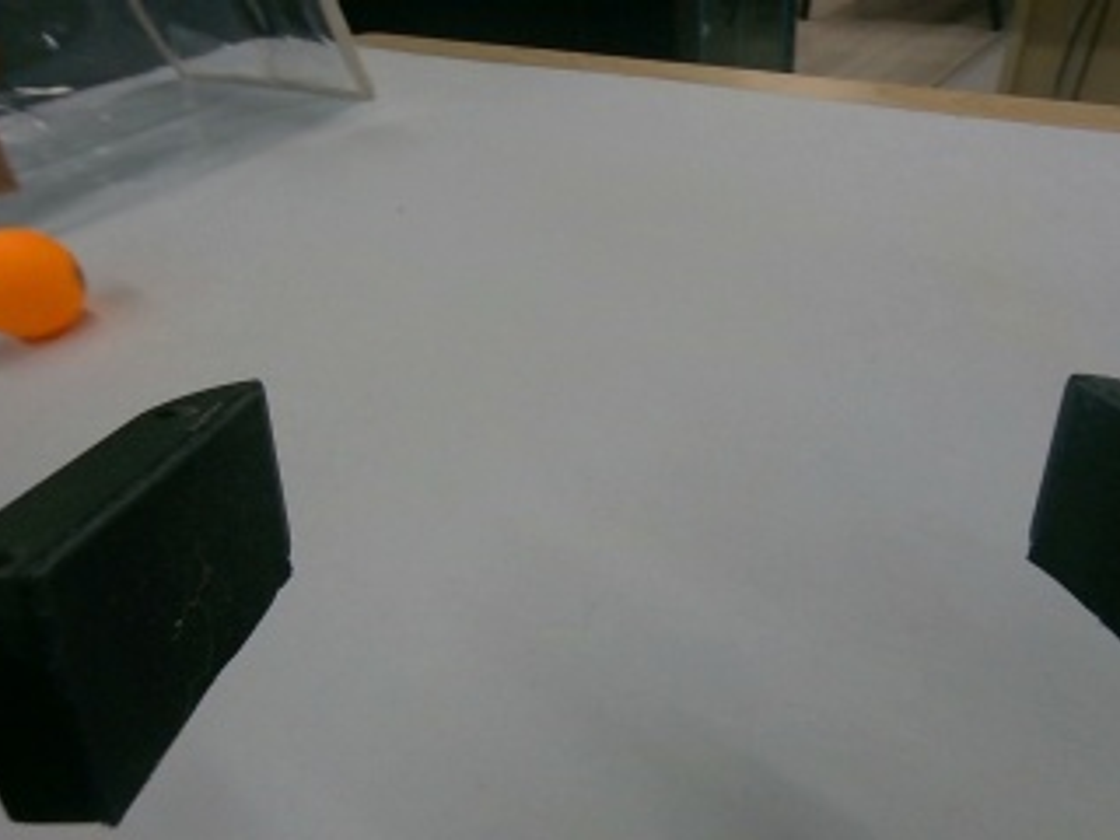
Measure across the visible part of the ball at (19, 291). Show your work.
True size ≈ 4.1 cm
Edge pixels: (19, 229), (19, 341)
Size in pixels = 341 - 229 = 112 px
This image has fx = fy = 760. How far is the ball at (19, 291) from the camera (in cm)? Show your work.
Distance = focal length * true size / size in pixels = 760 * 4.1 / 112 = 27.8 cm
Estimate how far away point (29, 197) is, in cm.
41.4
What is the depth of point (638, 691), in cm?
15.5
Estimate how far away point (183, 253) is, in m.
0.341
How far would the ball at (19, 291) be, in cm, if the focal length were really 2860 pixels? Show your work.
Distance = focal length * true size / size in pixels = 2860 * 4.1 / 112 = 104.7 cm
